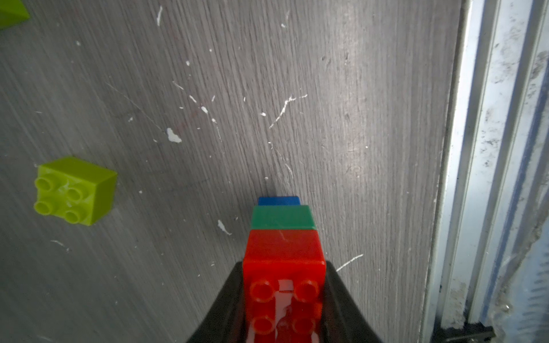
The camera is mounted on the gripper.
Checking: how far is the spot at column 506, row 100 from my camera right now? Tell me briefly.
The spot at column 506, row 100 lies at roughly 0.132 m from the camera.
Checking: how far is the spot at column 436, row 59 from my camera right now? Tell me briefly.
The spot at column 436, row 59 lies at roughly 0.122 m from the camera.
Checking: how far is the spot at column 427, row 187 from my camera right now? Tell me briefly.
The spot at column 427, row 187 lies at roughly 0.151 m from the camera.
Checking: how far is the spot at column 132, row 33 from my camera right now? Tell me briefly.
The spot at column 132, row 33 lies at roughly 0.108 m from the camera.
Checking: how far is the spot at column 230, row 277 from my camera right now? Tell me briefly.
The spot at column 230, row 277 lies at roughly 0.074 m from the camera.
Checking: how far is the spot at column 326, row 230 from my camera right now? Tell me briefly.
The spot at column 326, row 230 lies at roughly 0.158 m from the camera.
